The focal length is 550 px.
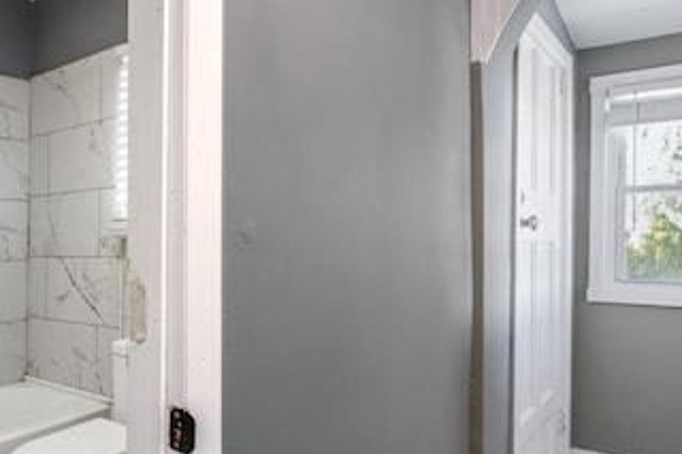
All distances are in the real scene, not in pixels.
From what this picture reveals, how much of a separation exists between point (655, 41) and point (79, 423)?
131 inches

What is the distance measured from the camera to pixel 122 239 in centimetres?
239

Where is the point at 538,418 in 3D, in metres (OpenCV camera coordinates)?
(0.81, 0.83, 2.47)

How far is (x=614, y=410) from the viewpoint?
3.06 metres

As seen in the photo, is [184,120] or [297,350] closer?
[184,120]

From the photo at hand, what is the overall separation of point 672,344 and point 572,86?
4.56ft

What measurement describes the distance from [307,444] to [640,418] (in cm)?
256

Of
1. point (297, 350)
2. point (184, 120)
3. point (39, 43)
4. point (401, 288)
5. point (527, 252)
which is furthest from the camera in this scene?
point (39, 43)

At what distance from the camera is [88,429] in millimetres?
1991

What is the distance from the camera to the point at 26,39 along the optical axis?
275 centimetres

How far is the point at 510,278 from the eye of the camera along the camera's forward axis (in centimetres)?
205

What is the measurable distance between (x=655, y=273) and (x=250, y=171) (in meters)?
2.80

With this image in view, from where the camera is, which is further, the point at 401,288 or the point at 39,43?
the point at 39,43

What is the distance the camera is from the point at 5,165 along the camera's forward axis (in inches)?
104

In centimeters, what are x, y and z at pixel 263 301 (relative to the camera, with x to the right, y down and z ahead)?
(-14, 13, 94)

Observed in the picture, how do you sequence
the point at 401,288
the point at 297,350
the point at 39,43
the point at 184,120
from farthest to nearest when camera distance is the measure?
the point at 39,43
the point at 401,288
the point at 297,350
the point at 184,120

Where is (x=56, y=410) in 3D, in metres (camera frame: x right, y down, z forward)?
(-1.38, 0.89, 2.41)

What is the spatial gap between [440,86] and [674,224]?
206 cm

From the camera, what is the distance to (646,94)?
3.09 meters

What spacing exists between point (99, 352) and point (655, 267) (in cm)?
283

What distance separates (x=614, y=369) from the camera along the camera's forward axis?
3.07 metres

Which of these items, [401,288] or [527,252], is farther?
[527,252]

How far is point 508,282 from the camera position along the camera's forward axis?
2024mm
